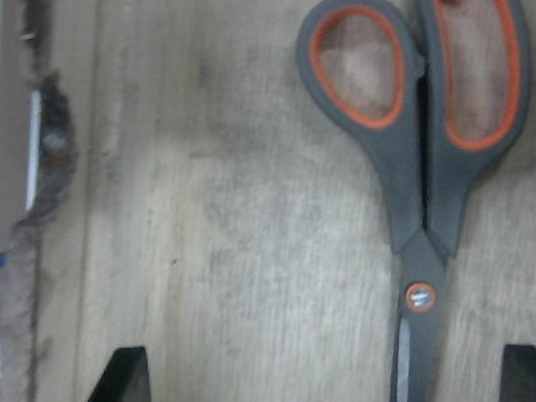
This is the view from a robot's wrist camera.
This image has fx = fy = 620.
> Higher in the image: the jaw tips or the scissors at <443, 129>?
The scissors at <443, 129>.
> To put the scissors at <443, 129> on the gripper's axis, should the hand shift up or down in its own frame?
Up.
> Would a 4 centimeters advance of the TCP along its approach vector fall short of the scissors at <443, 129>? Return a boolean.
True
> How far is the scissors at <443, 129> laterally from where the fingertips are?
Right: 4.2 centimeters.
